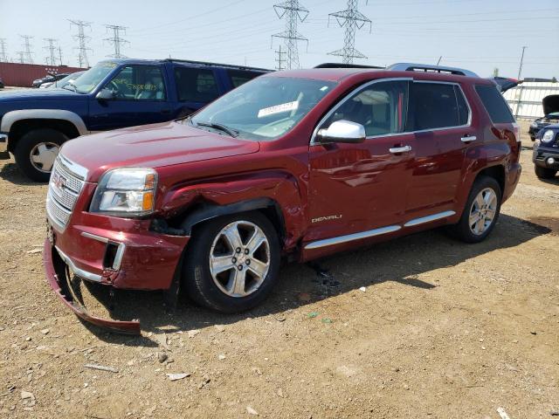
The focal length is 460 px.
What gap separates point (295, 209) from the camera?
3553 millimetres

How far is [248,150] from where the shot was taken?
3.38m

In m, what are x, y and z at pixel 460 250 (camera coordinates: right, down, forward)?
(2.02, 0.46, 5.18)

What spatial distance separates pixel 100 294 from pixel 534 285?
3.84 meters

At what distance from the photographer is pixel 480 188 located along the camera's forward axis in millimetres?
5215

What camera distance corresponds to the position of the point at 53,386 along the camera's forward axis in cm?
257

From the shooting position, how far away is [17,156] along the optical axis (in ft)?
22.6

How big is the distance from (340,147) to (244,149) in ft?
2.72

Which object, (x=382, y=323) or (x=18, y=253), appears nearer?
(x=382, y=323)

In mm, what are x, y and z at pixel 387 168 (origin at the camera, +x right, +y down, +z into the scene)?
(950, -358, 4094)

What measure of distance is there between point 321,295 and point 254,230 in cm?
88

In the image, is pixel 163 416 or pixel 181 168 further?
pixel 181 168

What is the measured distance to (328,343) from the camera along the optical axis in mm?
3150

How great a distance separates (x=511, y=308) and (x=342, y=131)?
80.4 inches

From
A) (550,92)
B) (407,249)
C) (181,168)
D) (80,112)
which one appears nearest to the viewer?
(181,168)

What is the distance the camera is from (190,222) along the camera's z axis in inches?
121

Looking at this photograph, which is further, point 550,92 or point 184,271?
point 550,92

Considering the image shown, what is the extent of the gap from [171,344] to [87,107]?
5.23 metres

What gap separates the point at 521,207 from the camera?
7.50m

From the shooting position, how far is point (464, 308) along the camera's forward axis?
3.78m

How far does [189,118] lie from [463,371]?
129 inches

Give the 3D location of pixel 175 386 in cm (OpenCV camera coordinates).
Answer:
(-59, 100, 263)

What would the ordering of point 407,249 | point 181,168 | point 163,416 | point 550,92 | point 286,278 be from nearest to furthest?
point 163,416 < point 181,168 < point 286,278 < point 407,249 < point 550,92
